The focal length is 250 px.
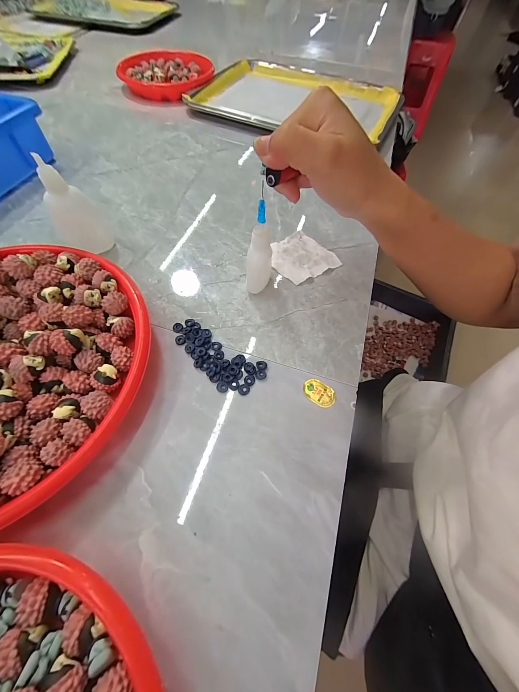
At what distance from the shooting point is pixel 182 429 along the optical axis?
193 mm

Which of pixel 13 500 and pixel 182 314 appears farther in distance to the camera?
pixel 182 314

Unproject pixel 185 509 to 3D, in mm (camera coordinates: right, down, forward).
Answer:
(-49, 109, 169)

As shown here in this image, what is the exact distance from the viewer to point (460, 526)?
0.683ft

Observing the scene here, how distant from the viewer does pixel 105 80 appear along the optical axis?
494mm

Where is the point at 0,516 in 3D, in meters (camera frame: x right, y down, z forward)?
(-0.146, 0.095, 0.142)

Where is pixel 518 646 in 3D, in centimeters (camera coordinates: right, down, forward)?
(15.3, 17.7, 14.9)

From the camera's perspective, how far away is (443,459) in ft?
0.786

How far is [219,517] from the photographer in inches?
6.61

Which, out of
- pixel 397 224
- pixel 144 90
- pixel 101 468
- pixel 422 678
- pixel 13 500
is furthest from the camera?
pixel 144 90

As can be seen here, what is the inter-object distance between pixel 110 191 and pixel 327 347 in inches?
13.62

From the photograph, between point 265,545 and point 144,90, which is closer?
point 265,545

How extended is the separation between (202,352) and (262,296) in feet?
0.279

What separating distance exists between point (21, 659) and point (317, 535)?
0.159 metres

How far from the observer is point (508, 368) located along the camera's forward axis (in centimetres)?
21.4

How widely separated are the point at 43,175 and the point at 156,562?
0.305m

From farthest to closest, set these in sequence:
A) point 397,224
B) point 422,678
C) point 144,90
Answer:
1. point 144,90
2. point 422,678
3. point 397,224

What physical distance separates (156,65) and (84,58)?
0.662 feet

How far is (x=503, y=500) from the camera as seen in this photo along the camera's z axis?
0.553 ft

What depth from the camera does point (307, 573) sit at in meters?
0.155

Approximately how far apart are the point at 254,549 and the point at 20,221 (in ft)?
1.370

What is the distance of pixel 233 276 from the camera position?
0.270 metres

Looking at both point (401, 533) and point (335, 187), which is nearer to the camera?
point (335, 187)
